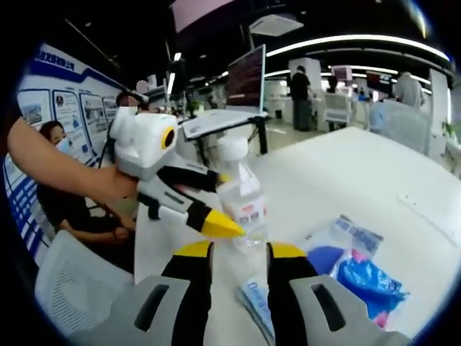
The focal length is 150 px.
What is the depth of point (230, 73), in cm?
61.8
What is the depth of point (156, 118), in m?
0.141
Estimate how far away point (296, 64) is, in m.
3.754
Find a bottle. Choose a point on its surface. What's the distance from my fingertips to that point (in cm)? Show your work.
Where the fingertips would meet: at (250, 238), depth ≈ 12.8 cm
Bottle: at (240, 194), depth ≈ 16.5 cm
Ahead = object depth − fingertip depth = 16.5 − 12.8 = 3.7 cm
Right of the fingertips ≈ -0.8 cm
Down from the fingertips ≈ -3.4 cm
Straight-line distance = √(ahead² + right² + down²) = √(3.7² + (-0.8)² + (-3.4)²) = 5.1 cm
